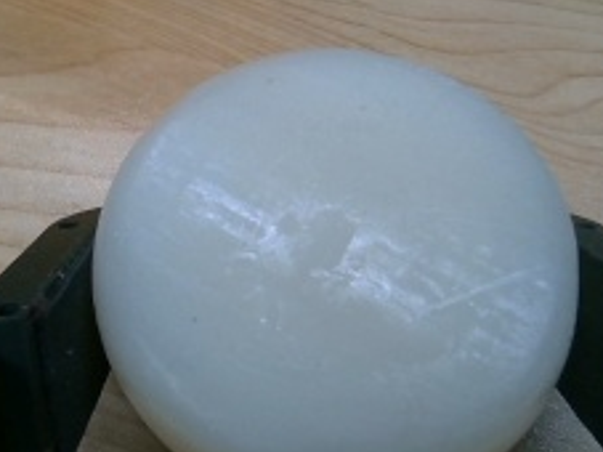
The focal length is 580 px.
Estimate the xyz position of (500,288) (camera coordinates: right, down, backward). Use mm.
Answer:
(23, 7, -70)

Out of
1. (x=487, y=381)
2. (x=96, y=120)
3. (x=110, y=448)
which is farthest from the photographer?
(x=96, y=120)

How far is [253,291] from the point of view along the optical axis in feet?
0.221

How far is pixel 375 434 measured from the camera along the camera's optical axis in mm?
63

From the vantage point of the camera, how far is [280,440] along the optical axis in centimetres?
6.3

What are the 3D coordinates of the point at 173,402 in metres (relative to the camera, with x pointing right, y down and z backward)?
(-0.015, 0.020, -0.066)

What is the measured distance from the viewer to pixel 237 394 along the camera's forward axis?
6.4 centimetres

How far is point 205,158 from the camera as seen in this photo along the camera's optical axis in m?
0.074

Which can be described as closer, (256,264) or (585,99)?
(256,264)

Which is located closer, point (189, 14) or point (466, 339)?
point (466, 339)

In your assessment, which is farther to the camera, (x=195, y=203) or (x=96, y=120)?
(x=96, y=120)

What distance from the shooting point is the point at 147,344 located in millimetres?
68

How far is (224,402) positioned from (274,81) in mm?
43

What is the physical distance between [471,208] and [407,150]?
1.1 centimetres

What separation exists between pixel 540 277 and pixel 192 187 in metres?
0.044

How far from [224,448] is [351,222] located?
30mm

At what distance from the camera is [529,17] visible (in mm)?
140

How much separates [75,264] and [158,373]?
0.021 m

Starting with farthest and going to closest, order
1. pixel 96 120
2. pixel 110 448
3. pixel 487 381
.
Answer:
pixel 96 120 > pixel 110 448 > pixel 487 381

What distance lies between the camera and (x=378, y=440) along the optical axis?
0.205ft

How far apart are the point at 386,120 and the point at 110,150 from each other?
6.8 centimetres

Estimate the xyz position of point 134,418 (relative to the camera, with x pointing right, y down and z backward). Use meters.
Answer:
(-0.027, 0.031, -0.092)

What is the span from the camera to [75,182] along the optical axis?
0.117m
